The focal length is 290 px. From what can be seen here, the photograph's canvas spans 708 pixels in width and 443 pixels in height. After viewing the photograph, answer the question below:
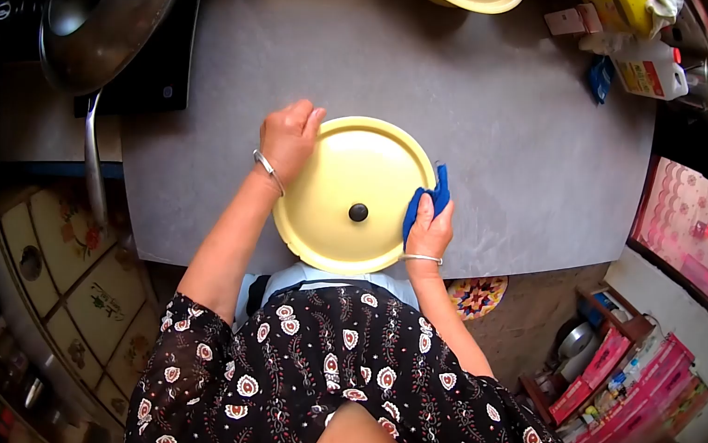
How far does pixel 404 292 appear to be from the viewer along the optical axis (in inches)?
18.03

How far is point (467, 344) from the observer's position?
35.9 cm

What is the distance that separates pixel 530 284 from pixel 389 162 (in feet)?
6.25

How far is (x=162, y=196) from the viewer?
18.74 inches

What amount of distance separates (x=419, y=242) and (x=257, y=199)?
0.22 m

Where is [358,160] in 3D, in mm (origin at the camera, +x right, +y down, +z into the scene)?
(6, -79, 368)

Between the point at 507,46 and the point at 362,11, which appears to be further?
the point at 507,46

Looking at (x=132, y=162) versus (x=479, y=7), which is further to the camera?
(x=132, y=162)

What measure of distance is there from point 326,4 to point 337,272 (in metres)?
0.43

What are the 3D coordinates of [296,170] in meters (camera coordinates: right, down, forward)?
(-0.068, -0.060, 0.332)

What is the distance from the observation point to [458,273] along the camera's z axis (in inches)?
24.50

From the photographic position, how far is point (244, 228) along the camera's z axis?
0.30 m

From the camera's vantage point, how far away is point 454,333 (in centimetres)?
35.9

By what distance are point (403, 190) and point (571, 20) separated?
48.8 centimetres

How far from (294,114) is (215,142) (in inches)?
8.58

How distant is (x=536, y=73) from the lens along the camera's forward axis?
454 mm

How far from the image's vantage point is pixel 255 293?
450 mm

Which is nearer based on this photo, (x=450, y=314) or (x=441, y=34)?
(x=450, y=314)

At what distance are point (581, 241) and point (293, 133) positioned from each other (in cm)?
84.7

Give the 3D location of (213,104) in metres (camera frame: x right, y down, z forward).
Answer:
(-0.241, -0.195, 0.419)

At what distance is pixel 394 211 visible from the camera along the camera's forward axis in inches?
15.86
